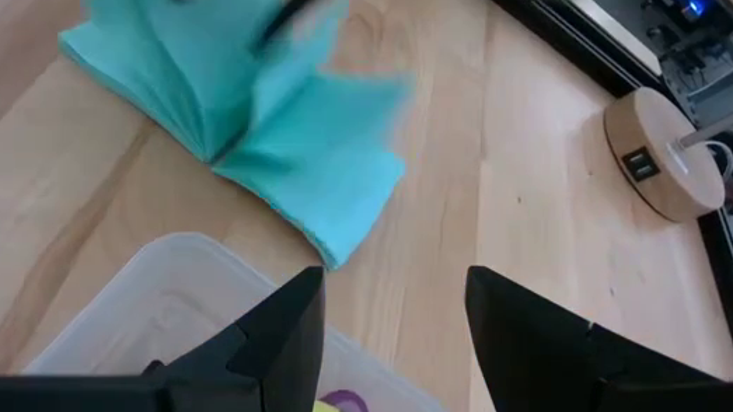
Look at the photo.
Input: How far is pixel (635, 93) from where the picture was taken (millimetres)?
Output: Looks like 448 millimetres.
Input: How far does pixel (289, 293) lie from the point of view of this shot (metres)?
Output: It's 0.088 metres away.
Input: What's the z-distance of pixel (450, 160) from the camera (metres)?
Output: Its depth is about 0.298 metres.
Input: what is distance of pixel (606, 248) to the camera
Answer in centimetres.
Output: It's about 35.8 centimetres away.
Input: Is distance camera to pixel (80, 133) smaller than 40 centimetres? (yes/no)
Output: yes
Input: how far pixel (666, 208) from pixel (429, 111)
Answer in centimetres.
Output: About 27.2 centimetres, straight-line.
